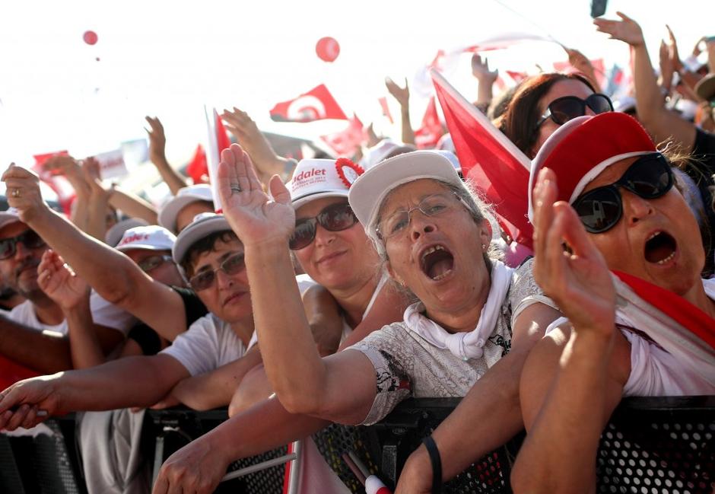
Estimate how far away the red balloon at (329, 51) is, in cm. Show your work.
Opposite edges: (328, 36), (327, 62)
True size: about 21.1 cm
Size in the image = sqrt((328 - 327)^2 + (62 - 36)^2) = 26 px
Focal length: about 730 px
Depth = focal length * true size / size in the image = 730 * 21.1 / 26 = 592.4 cm
